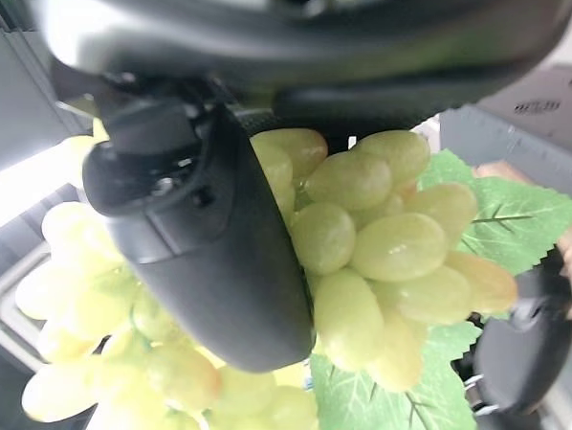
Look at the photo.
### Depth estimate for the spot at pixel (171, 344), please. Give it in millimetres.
91

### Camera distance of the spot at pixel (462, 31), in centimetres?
5

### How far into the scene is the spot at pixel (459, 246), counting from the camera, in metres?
0.14

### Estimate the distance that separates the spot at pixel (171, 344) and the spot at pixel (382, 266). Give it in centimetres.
7

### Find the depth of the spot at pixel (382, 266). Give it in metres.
0.09

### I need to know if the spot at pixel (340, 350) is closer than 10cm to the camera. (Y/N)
Y

